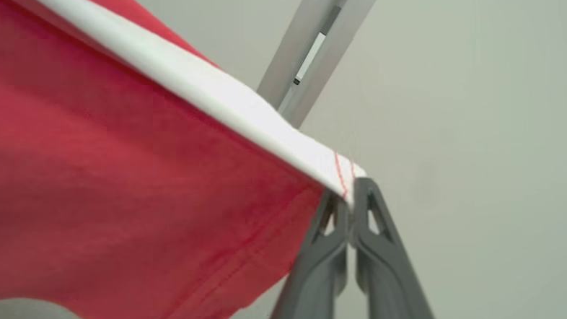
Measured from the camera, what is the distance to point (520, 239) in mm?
434

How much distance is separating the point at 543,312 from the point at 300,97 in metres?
0.46

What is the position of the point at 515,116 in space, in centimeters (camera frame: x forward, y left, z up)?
(39.9, -28.3, 5.3)

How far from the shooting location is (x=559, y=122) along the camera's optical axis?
1.259 ft

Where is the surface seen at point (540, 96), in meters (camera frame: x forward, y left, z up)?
(0.384, -0.306, 0.076)

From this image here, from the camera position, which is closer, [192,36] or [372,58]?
[372,58]

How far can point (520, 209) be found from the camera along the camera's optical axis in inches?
16.74

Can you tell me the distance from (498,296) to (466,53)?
34.2 cm

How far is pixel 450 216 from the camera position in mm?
459

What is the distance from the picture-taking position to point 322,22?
0.45m

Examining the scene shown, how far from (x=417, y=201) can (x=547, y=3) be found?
0.28 m

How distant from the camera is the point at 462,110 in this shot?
0.42m

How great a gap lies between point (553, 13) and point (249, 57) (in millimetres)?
382

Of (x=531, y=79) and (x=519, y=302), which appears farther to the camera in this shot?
(x=519, y=302)

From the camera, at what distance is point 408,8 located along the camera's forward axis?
0.41 meters

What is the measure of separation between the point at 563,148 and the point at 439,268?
229mm

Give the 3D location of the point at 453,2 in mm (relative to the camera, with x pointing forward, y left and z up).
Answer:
(393, -199, 185)

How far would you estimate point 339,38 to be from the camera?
0.45 meters

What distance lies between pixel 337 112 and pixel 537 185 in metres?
0.27

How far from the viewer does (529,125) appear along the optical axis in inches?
15.59
